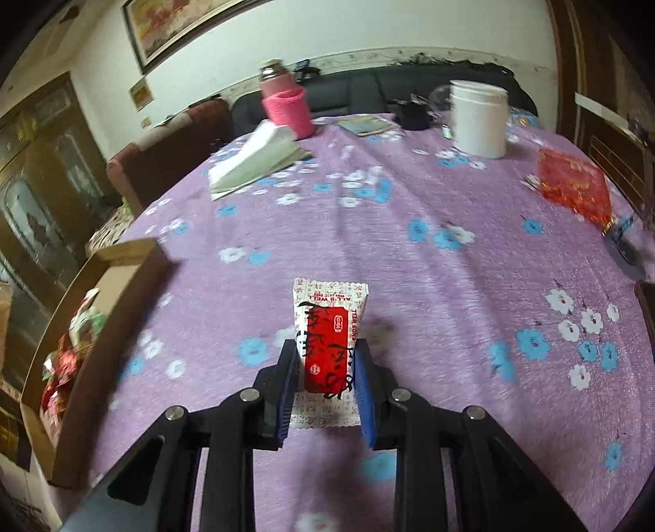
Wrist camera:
lens-to-pixel (486, 405) distance:
0.101 metres
pixel (244, 237) camera depth:
0.252 metres
pixel (137, 227) camera range:
0.366 metres
pixel (297, 203) distance from lens:
0.267 metres
pixel (261, 285) vs pixel (130, 183) nearer:
pixel (261, 285)
pixel (486, 405)–pixel (211, 482) distance:
0.130 metres
